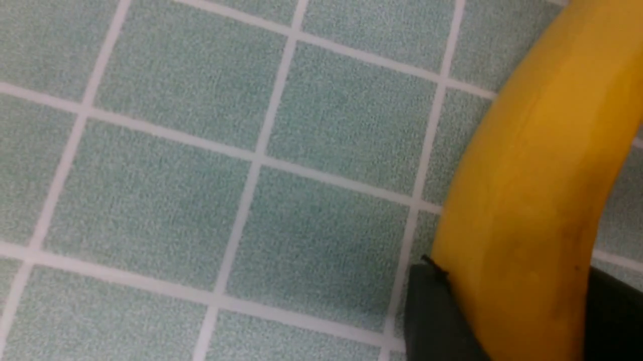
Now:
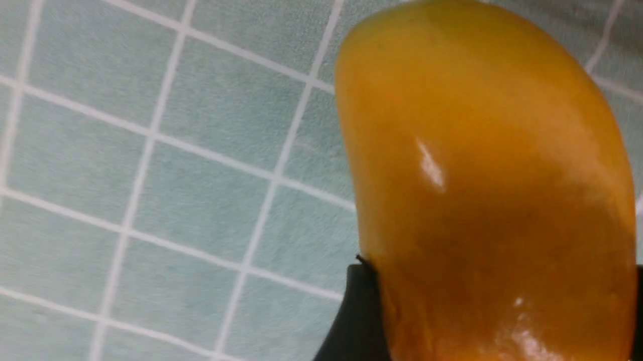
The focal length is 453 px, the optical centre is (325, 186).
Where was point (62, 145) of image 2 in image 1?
out of view
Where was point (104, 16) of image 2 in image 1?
out of view
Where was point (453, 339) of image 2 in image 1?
moved
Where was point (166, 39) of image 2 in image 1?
out of view
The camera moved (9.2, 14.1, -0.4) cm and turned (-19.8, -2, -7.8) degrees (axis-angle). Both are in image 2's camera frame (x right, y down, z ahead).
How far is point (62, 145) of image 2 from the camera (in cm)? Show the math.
In image 1: out of view, so can't triangulate
Estimated depth ≈ 15.8 cm
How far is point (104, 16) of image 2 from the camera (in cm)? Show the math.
In image 1: out of view, so can't triangulate
Estimated depth ≈ 15.1 cm
